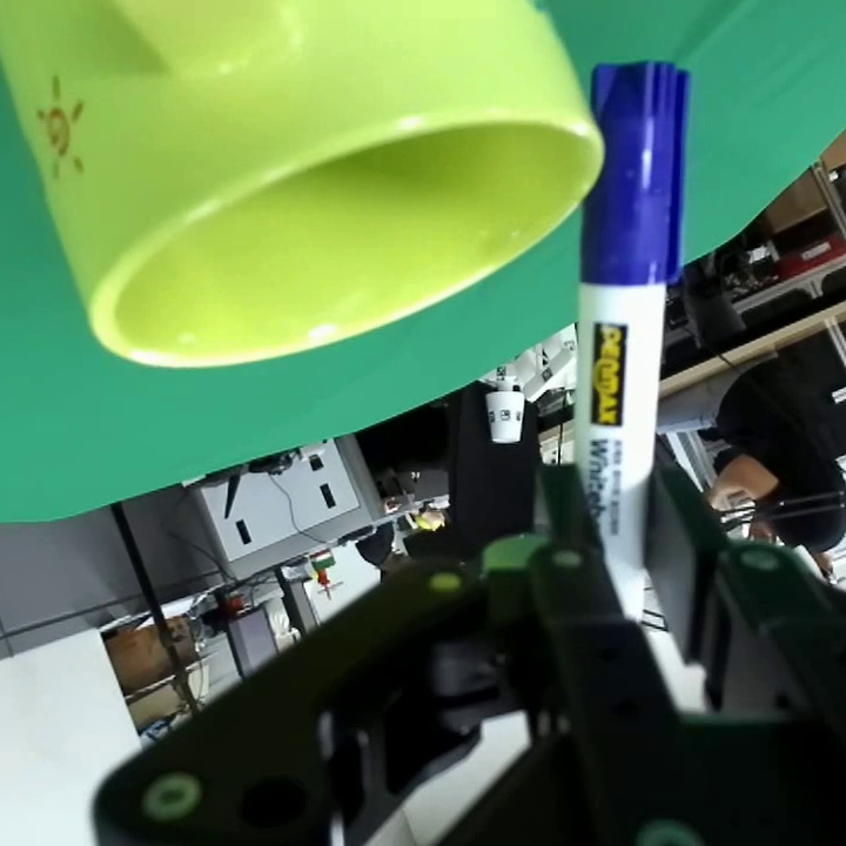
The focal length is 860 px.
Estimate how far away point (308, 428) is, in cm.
82.7
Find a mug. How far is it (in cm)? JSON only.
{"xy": [272, 152], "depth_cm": 10.0}
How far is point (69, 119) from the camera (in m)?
0.11
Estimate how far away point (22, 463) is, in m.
0.54
